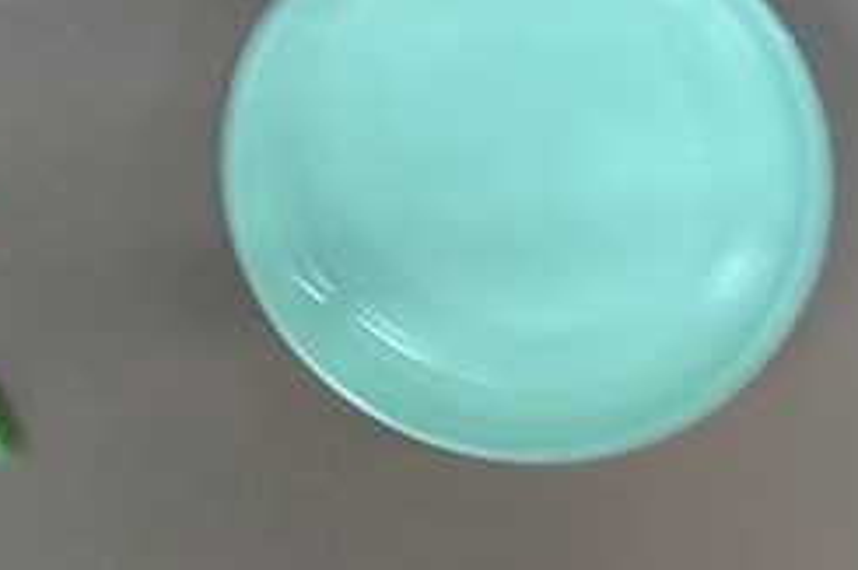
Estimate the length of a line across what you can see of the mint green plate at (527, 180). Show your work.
Real span ~ 19.8 cm
Edges: (225, 173), (828, 173)
Span in pixels = 828 - 225 = 603 px
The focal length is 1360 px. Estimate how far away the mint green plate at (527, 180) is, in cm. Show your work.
Distance from the camera = focal length * real span / span in pixels = 1360 * 19.8 / 603 = 44.7 cm
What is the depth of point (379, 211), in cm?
47.4
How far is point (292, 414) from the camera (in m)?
0.504
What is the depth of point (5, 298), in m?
0.499
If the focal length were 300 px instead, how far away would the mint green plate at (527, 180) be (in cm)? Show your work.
Distance from the camera = focal length * real span / span in pixels = 300 * 19.8 / 603 = 9.9 cm
